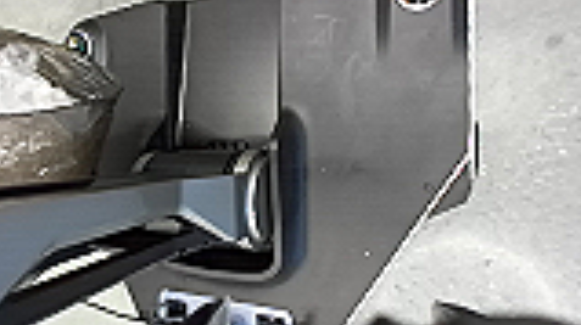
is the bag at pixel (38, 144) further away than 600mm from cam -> Nope
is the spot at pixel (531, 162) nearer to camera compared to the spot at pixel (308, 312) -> Nope
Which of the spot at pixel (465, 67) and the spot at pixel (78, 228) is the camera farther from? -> The spot at pixel (465, 67), by depth.
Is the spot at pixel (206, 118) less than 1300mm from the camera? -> Yep
